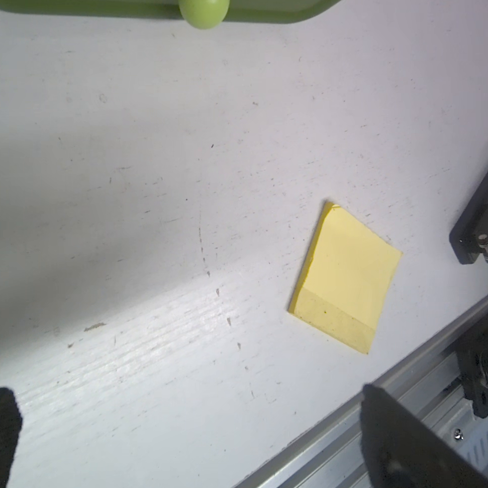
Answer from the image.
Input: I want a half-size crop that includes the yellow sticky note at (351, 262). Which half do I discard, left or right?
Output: left
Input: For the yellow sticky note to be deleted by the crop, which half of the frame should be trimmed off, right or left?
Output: right
